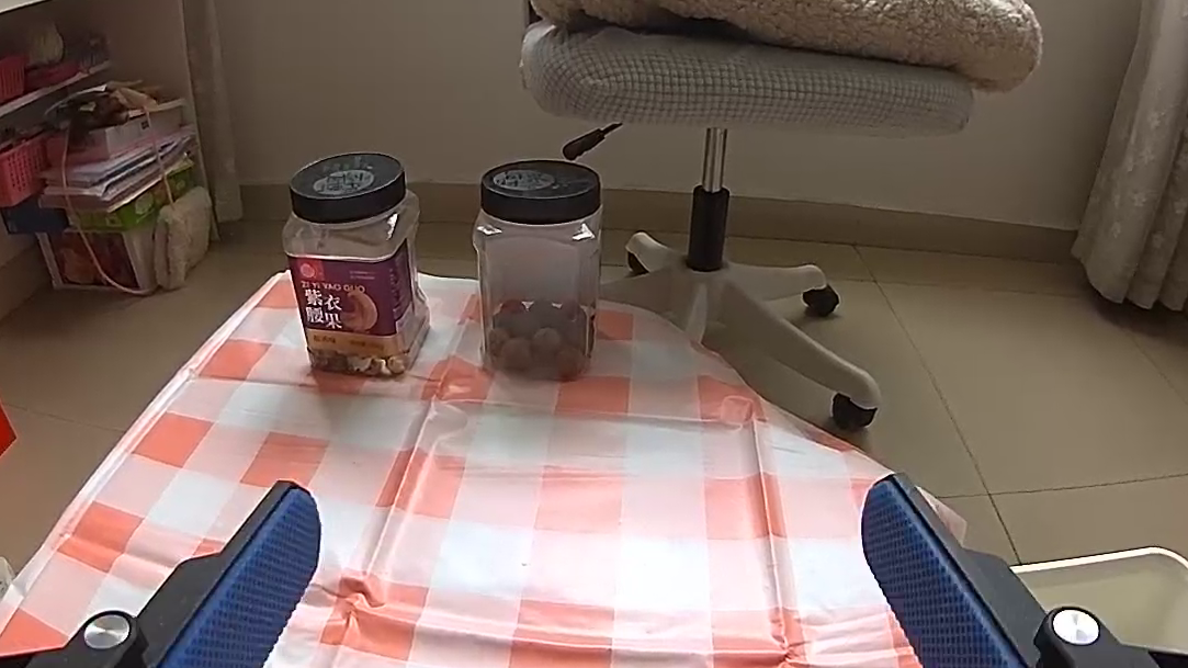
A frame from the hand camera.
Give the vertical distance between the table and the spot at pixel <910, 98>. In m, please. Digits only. 0.217
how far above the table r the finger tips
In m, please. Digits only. 0.240
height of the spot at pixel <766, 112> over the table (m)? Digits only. 0.195
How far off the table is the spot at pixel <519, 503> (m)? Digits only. 0.000
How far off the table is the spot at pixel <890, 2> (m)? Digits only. 0.306
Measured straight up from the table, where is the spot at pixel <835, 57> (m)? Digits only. 0.245
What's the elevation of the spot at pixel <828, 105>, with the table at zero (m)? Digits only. 0.205
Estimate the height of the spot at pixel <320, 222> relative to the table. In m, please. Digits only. 0.143
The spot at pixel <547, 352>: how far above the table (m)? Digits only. 0.018
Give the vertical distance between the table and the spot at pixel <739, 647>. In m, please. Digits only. 0.000
